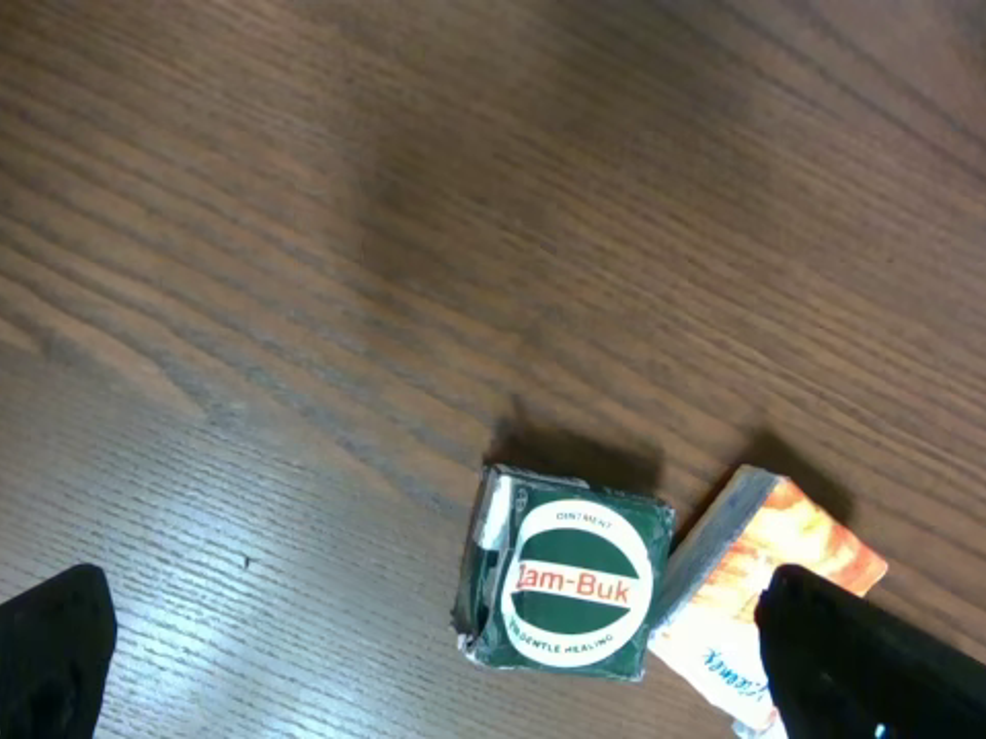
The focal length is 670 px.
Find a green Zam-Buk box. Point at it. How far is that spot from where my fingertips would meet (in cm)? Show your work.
Where the fingertips would meet: pixel (423, 606), depth ≈ 9.5 cm
Green Zam-Buk box: pixel (570, 540), depth ≈ 21.4 cm
Ahead = object depth - fingertip depth = 21.4 - 9.5 = 11.9 cm
Right of the fingertips ≈ 4.6 cm
Down from the fingertips ≈ 2.1 cm
Distance = √(ahead² + right² + down²) = √(11.9² + 4.6² + 2.1²) = 12.9 cm
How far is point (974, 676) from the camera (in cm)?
6.5
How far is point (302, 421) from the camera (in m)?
0.23
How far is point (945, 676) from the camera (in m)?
0.07
